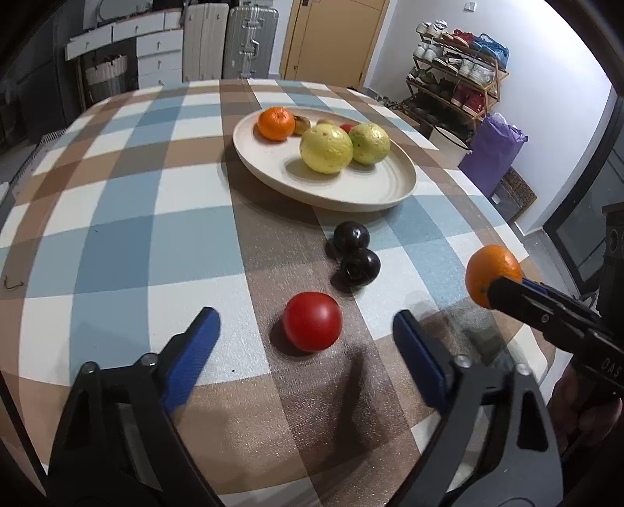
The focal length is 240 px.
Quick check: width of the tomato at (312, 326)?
0.033 m
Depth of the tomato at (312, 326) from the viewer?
0.118 m
